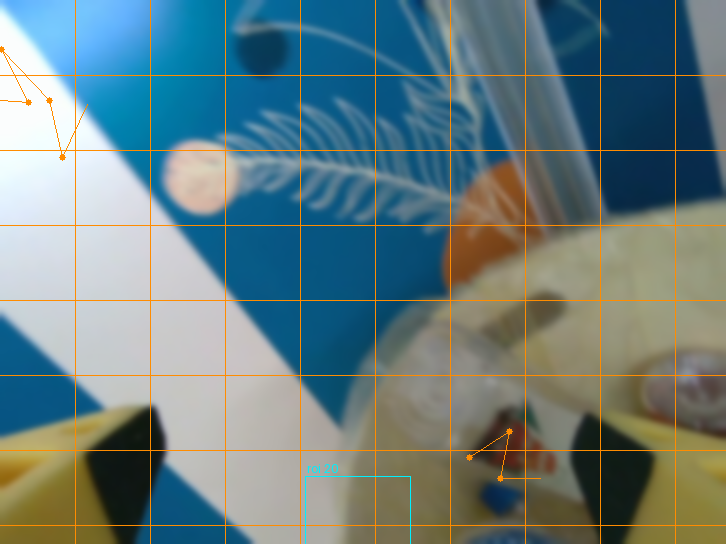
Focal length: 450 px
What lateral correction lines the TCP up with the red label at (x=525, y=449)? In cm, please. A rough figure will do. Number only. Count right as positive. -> 7
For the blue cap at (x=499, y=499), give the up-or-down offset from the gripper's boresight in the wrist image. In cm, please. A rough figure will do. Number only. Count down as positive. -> 17
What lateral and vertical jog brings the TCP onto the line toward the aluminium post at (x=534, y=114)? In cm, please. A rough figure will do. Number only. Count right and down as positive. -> (13, -3)
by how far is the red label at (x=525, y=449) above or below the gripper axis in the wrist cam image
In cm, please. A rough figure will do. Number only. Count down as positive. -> 9
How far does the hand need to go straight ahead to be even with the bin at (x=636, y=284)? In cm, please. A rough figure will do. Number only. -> 16
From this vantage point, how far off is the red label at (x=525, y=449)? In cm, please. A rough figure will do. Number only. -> 20
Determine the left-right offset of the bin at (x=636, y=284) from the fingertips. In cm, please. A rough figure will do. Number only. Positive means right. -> 16
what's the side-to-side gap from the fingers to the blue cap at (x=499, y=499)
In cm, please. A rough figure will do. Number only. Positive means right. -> 8
